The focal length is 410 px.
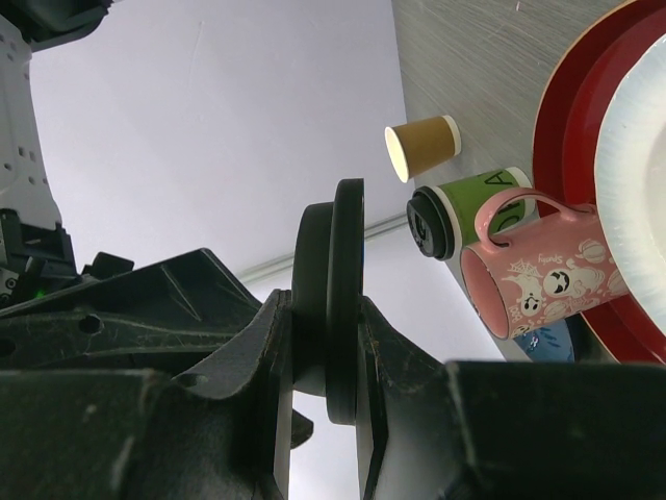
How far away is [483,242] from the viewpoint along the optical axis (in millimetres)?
331

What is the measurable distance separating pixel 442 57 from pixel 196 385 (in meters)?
0.57

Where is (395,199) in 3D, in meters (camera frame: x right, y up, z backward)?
(0.157, 0.134, -1.038)

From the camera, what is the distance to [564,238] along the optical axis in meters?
0.33

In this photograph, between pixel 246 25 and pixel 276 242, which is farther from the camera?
pixel 276 242

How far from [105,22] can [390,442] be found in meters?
0.77

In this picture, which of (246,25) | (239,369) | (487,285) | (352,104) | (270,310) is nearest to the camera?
(239,369)

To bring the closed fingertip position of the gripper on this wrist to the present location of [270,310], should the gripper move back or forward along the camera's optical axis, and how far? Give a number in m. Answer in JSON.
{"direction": "back", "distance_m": 0.026}

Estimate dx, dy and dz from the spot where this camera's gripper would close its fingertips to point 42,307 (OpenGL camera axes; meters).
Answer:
(-0.122, -0.006, -0.024)

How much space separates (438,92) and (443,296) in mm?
493

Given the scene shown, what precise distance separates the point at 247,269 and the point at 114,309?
0.90 metres

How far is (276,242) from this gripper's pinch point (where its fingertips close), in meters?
0.90

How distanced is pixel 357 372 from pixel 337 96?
76.6cm

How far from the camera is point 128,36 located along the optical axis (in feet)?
2.10

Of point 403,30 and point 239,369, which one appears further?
point 403,30

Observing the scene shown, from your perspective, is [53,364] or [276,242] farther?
[276,242]

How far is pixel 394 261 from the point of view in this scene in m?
1.04

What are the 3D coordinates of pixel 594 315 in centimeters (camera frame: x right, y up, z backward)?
(25.2, -6.1, -39.1)

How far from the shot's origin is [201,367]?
8.4 cm

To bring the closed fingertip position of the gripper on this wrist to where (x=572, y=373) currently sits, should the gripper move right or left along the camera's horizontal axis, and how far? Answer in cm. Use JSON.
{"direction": "right", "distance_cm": 2.4}

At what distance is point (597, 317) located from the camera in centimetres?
38.9

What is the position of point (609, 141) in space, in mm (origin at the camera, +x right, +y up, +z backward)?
(169, 68, -248)

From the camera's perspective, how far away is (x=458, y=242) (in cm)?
45.7

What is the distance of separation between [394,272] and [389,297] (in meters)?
0.07

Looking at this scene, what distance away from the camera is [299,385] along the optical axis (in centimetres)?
12.8

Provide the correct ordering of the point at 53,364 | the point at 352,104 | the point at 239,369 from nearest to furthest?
the point at 239,369, the point at 53,364, the point at 352,104

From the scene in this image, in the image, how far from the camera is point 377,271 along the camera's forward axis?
1.03 meters
